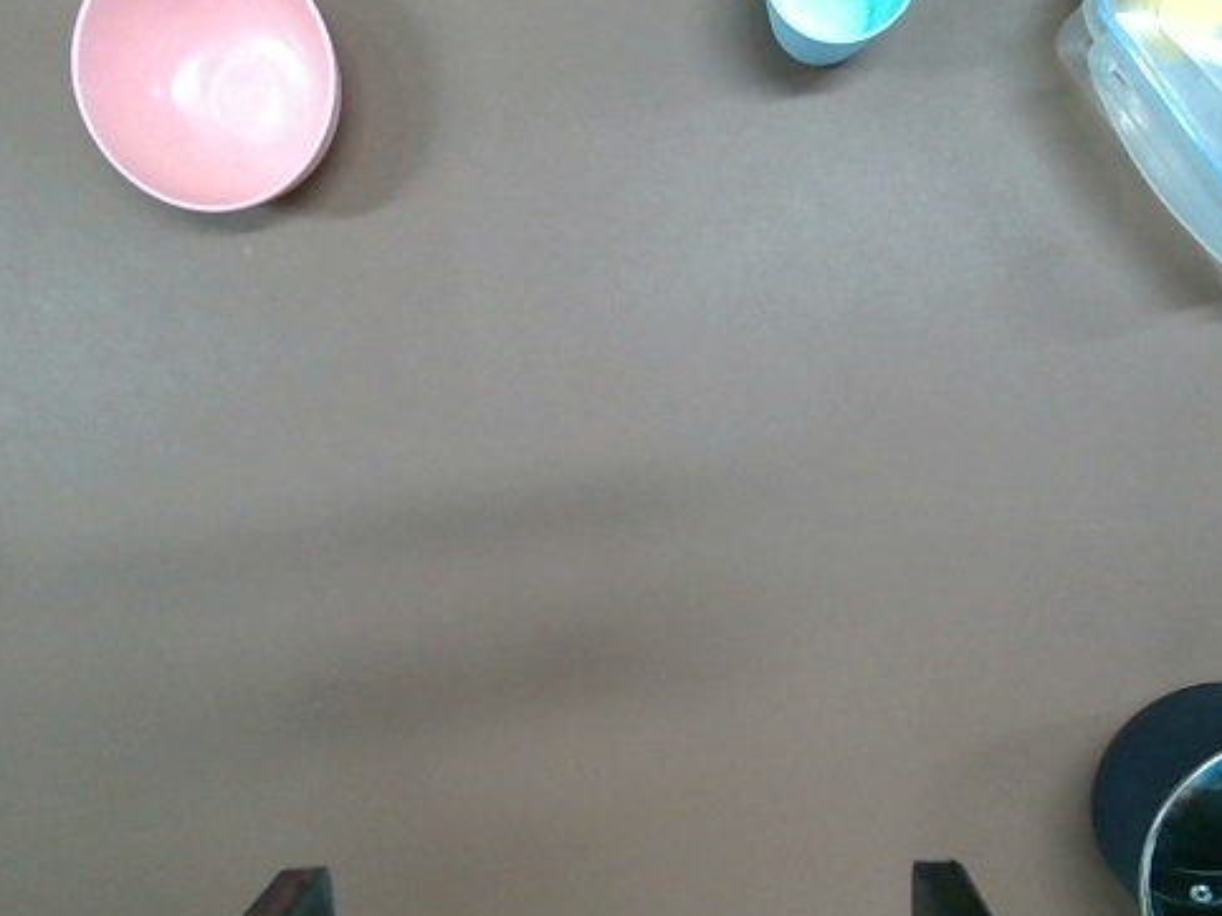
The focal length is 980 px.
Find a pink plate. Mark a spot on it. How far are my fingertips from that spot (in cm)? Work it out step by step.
Where the fingertips would meet: at (627, 876), depth ≈ 16.4 cm
Pink plate: at (206, 61), depth ≈ 53.4 cm
Forward = object depth - fingertip depth = 53.4 - 16.4 = 37.0 cm
Right of the fingertips ≈ -25.6 cm
Down from the fingertips ≈ -31.2 cm
Total distance = sqrt(forward^2 + right^2 + down^2) = sqrt(37.0^2 + (-25.6)^2 + (-31.2)^2) = 54.8 cm
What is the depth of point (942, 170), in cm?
54.7
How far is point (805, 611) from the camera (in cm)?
59.6
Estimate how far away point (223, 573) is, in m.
0.601
